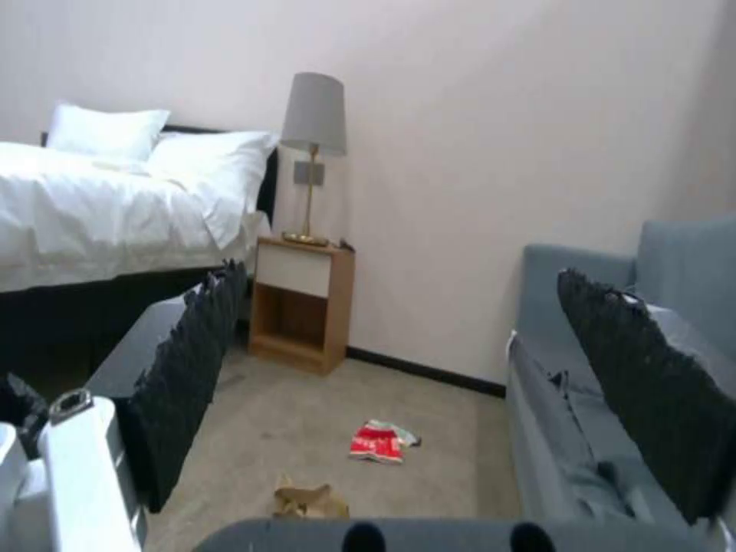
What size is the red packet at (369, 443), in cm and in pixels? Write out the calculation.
True span ~ 15.9 cm
Endpoints: (352, 441), (400, 448)
Span in the image = sqrt((400 - 352)**2 + (448 - 441)**2) = 49 px
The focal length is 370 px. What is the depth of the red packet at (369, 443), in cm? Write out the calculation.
Depth = focal length * true span / span in the image = 370 * 15.9 / 49 = 120.1 cm
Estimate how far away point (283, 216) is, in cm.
212.1
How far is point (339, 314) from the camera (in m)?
1.86
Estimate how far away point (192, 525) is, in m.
0.83
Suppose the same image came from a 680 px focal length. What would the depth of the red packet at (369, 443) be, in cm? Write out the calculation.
Depth = focal length * true span / span in the image = 680 * 15.9 / 49 = 220.7 cm
